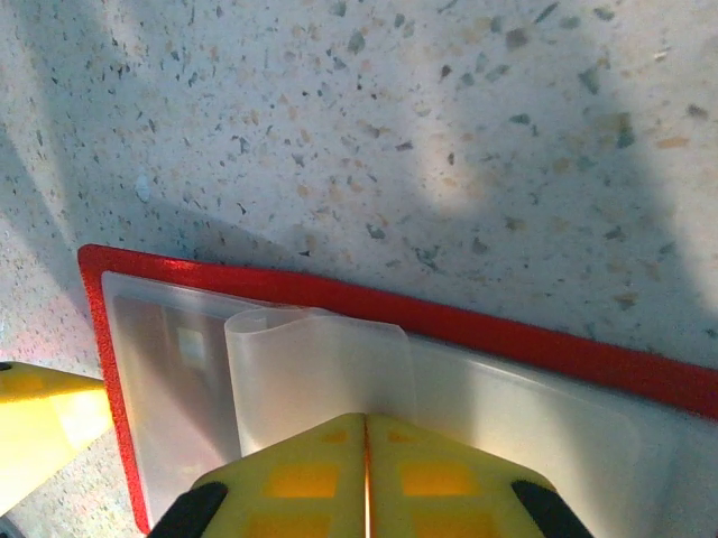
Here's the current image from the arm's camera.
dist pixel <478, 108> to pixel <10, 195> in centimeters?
20.6 centimeters
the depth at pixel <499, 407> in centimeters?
7.8 centimeters
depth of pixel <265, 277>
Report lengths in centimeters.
10.0 centimeters
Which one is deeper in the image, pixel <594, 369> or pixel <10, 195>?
Pixel <10, 195>
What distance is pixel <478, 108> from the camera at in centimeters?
7.1 centimeters
